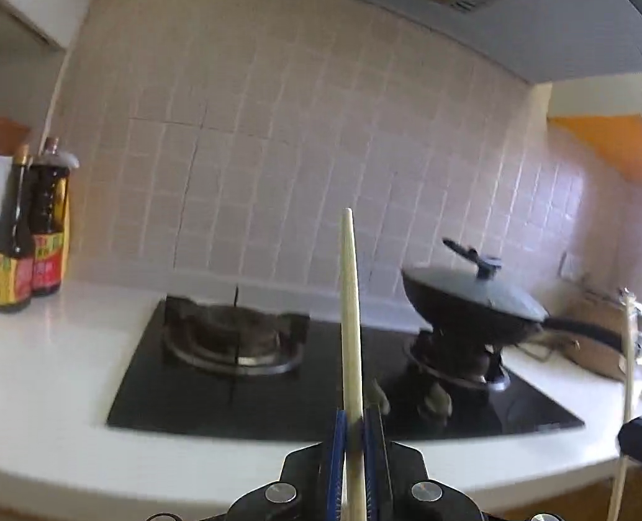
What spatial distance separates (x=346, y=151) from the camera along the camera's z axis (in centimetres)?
88.3

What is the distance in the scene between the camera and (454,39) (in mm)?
874

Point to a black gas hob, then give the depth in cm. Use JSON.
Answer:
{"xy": [231, 386], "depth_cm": 45.9}

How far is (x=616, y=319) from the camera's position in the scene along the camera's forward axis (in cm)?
89.1

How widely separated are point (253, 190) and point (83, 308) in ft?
1.462

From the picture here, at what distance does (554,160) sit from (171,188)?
109.4 centimetres

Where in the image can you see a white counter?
[13, 371]

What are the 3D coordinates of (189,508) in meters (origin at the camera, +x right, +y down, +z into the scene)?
(-0.116, 0.200, 0.258)

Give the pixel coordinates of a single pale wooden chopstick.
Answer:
[354, 311]

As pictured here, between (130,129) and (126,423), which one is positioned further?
(130,129)

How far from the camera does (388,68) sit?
2.784ft

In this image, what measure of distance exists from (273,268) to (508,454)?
25.84 inches

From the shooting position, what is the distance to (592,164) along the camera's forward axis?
108.0 centimetres

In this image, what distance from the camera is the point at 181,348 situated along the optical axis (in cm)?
51.4

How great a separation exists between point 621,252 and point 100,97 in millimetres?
1762

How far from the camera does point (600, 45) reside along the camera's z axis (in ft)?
1.980

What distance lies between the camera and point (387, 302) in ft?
3.266

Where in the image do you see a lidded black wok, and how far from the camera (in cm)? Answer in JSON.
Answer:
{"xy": [474, 291], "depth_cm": 61.6}

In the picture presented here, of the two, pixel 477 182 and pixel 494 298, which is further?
pixel 477 182

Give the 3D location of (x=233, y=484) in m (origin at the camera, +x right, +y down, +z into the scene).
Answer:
(-0.082, 0.193, 0.291)

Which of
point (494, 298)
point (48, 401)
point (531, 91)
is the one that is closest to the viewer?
point (48, 401)
